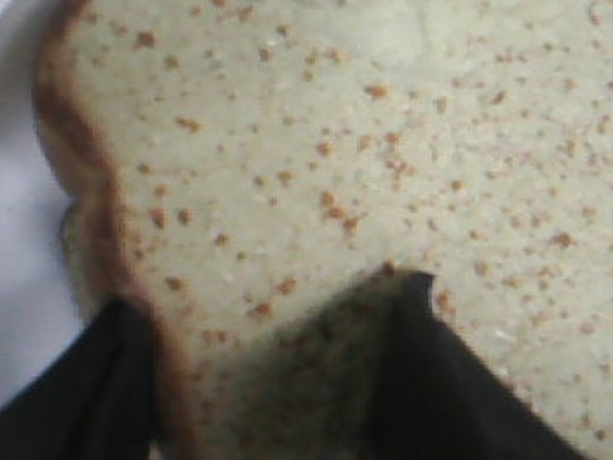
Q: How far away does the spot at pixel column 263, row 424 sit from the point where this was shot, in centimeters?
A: 12.3 centimeters
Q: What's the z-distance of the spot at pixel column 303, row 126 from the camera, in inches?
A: 4.9 inches
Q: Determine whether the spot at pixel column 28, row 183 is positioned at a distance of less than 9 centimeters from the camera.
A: no
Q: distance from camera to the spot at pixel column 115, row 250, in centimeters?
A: 12.0 centimeters
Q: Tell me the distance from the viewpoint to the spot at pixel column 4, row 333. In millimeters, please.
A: 138 millimeters
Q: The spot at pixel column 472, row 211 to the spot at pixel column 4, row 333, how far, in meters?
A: 0.077 meters
